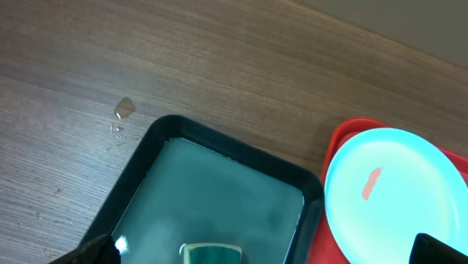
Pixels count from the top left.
### Along the direction of approach, how far does the green sponge at <212, 259> lie ahead of the tips?
~12.7 cm

### Along the tool's pointing axis, how far past the tip is the smeared plate at <390, 168>?
~24.0 cm

### How far across, left or right, is the green sponge at <212, 259> from the jaws?
4.9 cm left

### Vertical misalignment, gripper frame, to the green sponge at <212, 259>: how much and which way?
14.0 cm down

### If the gripper were to line up with the smeared plate at <390, 168>, would it shift left or right?
right

